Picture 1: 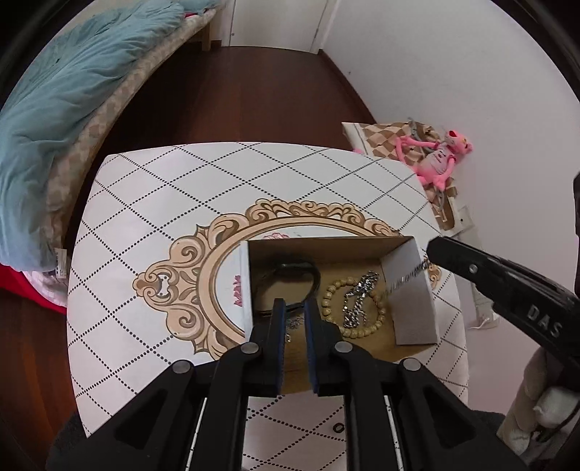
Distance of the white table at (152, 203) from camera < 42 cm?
yes
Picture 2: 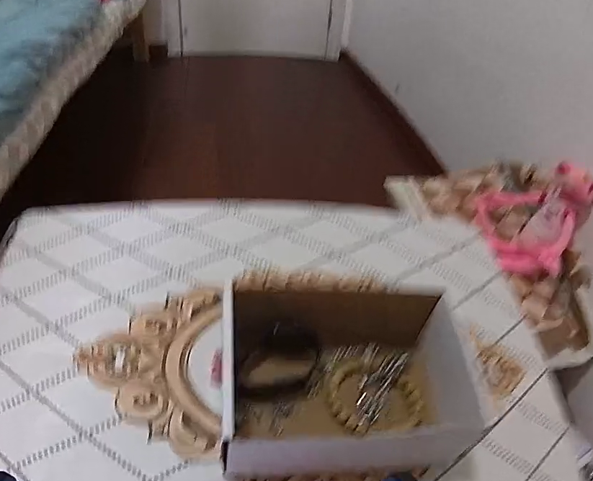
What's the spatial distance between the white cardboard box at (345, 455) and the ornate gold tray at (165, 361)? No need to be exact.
17 cm
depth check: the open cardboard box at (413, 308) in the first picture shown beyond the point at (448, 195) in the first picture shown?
no
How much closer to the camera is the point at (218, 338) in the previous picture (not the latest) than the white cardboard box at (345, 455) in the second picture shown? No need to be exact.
6 cm
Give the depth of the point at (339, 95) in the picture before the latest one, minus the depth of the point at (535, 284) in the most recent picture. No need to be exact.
42 cm
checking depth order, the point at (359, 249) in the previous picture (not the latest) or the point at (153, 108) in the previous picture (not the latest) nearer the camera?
the point at (359, 249) in the previous picture (not the latest)
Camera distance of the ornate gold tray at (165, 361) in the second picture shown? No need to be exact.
34 cm
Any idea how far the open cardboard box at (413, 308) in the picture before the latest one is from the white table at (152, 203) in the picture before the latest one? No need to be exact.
33 cm
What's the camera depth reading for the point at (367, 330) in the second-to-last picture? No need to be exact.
23 cm
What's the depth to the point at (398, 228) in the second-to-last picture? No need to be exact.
31 cm
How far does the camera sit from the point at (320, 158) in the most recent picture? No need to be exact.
152 cm
